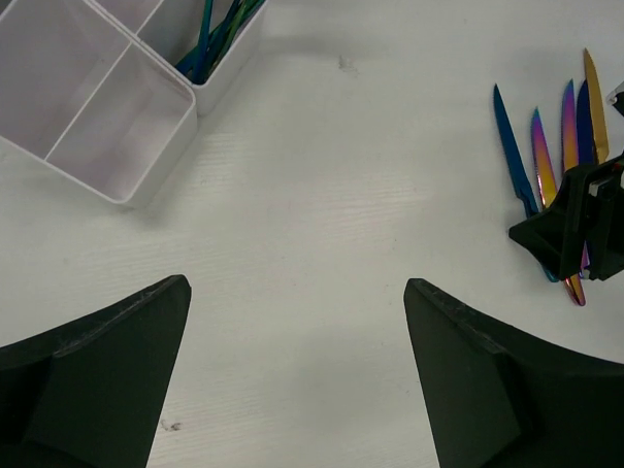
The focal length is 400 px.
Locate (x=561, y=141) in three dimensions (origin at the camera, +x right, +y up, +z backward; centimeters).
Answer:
(26.7, 9.9, -42.9)

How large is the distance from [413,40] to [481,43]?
0.250 feet

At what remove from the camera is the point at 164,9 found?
0.854 ft

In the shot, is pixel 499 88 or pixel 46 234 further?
pixel 499 88

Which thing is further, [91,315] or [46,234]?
[46,234]

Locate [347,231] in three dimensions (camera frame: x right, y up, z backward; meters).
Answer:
(0.032, 0.002, -0.374)

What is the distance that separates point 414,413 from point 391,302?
110 millimetres

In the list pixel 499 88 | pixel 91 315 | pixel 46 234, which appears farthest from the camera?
pixel 499 88

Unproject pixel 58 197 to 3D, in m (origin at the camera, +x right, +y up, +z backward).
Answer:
(-0.204, 0.029, -0.321)

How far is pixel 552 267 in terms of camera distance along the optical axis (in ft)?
1.185

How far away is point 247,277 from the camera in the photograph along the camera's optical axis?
13.86 inches

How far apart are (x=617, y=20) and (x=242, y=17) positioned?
0.430 metres

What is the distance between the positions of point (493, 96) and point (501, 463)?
0.411 meters

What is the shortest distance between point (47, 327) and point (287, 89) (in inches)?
11.11

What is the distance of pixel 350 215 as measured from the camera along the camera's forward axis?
14.74 inches

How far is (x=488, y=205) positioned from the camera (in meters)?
0.407

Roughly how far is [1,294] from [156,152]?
16.3 centimetres

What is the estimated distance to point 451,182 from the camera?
15.69 inches

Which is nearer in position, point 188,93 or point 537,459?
point 537,459

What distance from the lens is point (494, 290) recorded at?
406 mm

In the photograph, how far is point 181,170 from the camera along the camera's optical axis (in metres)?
0.342

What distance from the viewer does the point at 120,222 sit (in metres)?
0.330

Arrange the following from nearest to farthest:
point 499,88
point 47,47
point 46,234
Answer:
point 47,47, point 46,234, point 499,88
